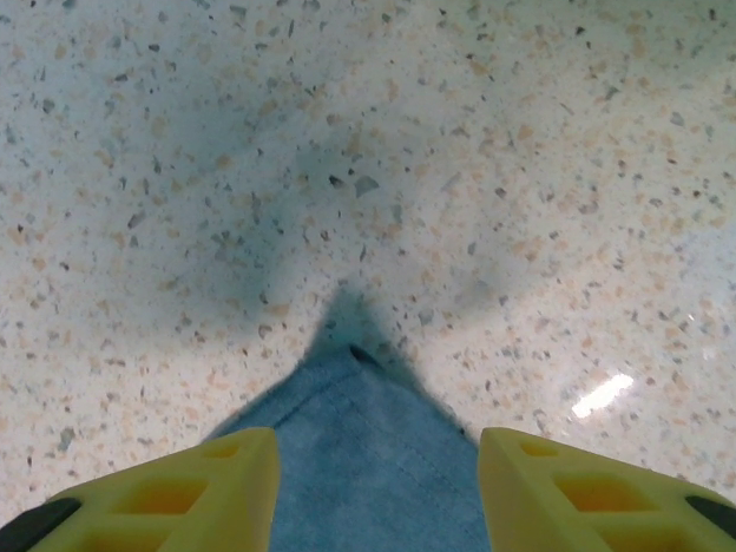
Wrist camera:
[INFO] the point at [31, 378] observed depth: 116mm
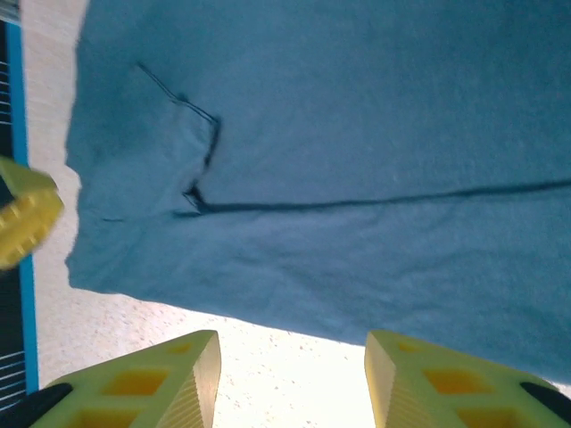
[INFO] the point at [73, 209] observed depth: 498mm
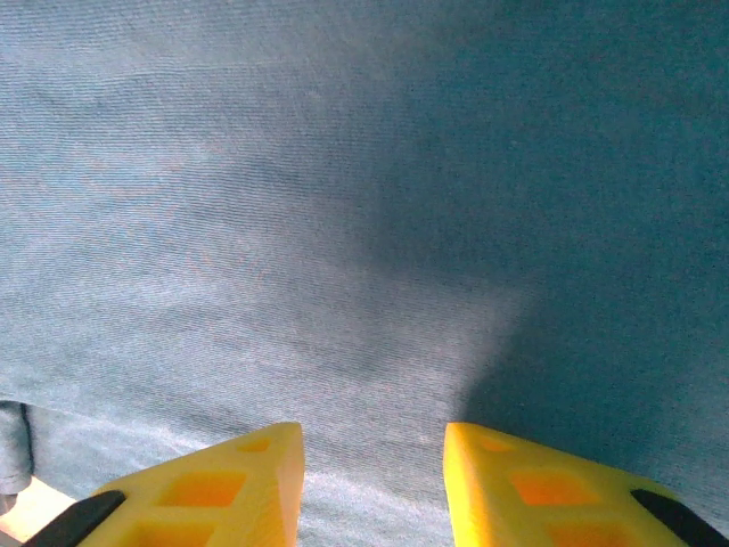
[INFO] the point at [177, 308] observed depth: 121mm
